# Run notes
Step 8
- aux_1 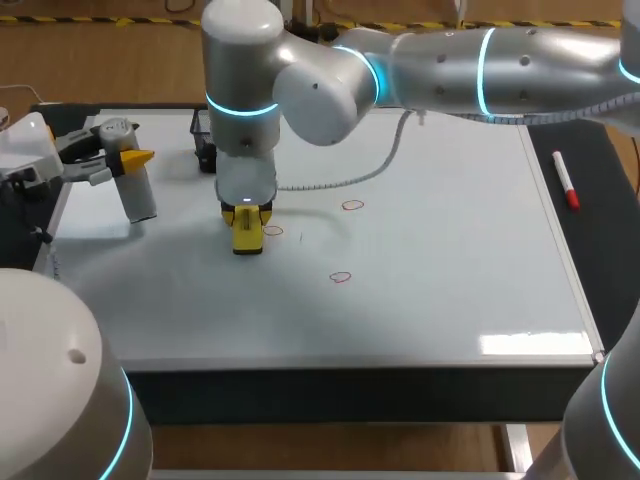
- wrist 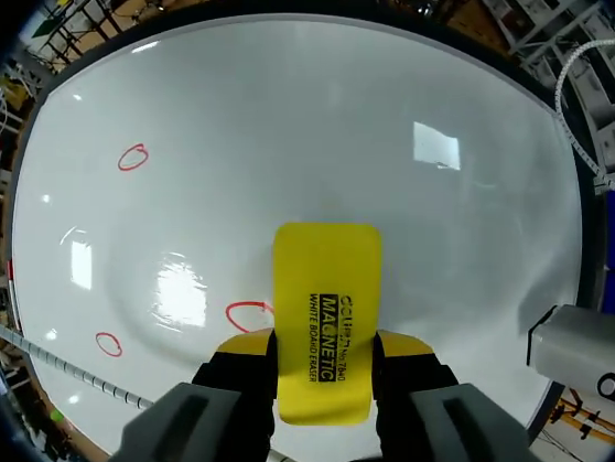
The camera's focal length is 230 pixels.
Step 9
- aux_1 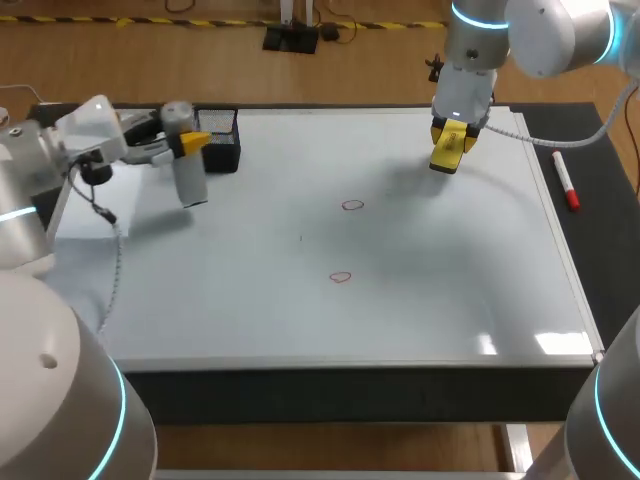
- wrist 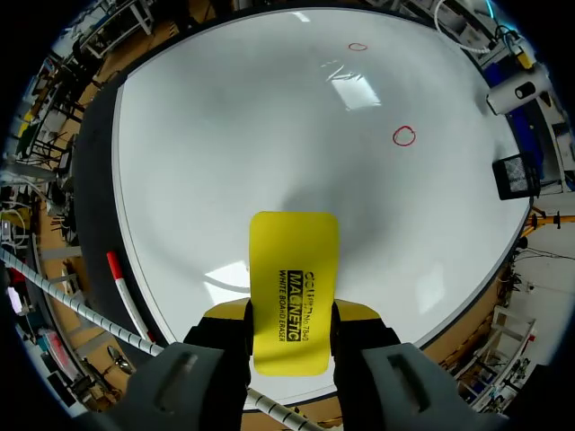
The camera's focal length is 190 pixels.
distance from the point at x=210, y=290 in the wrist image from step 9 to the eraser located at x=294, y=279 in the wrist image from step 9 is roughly 11.8 centimetres
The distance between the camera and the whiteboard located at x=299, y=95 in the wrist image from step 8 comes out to 14.1 centimetres.
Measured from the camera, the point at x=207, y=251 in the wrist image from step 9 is 16.8 centimetres away.
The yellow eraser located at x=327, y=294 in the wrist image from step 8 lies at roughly 9.2 centimetres from the camera.
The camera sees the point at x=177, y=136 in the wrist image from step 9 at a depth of 16.9 centimetres.
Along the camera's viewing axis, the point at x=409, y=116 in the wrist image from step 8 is 14.1 centimetres out.
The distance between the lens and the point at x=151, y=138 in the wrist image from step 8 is 14.0 centimetres.
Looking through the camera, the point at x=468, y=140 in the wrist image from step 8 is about 14.0 centimetres away.
